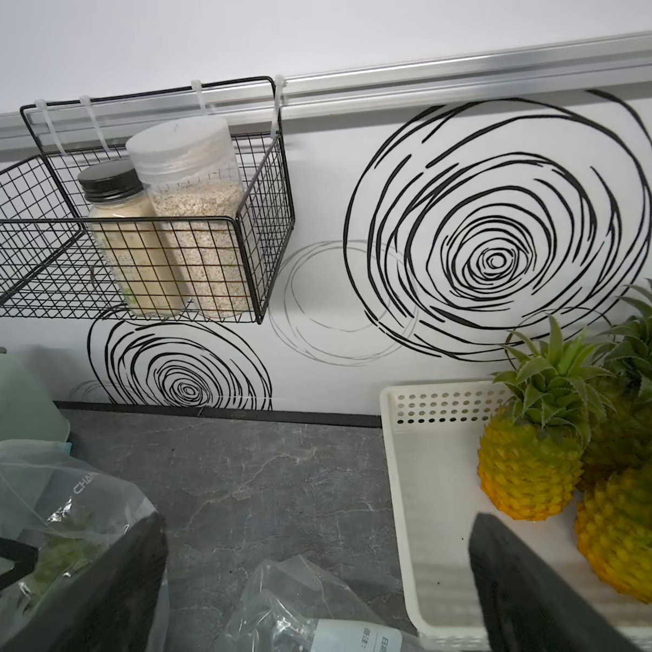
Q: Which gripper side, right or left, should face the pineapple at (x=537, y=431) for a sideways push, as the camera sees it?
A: right
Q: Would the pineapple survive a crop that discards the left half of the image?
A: yes
